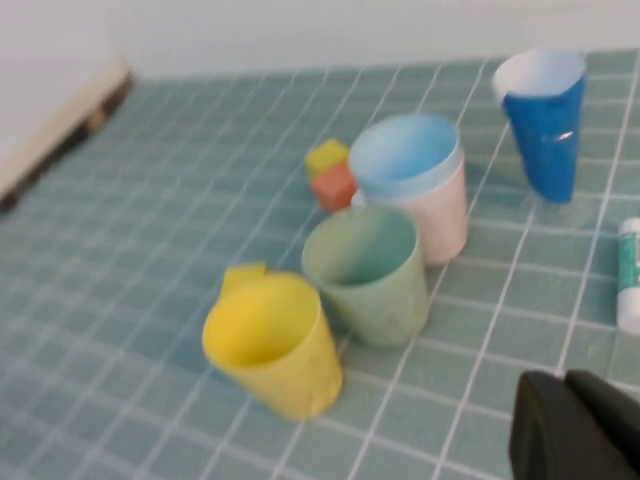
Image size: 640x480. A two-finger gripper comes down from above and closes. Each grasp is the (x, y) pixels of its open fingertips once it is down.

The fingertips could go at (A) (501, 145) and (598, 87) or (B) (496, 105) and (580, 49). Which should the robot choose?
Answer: A

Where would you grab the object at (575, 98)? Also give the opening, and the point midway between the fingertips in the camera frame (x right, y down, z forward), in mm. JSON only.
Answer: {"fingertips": [[481, 121], [603, 102]], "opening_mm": 76, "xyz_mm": [152, -91, 406]}

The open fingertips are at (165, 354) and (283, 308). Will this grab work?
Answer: No

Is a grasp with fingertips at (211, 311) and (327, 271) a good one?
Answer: No

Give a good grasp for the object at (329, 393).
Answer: [[215, 368], [340, 316]]

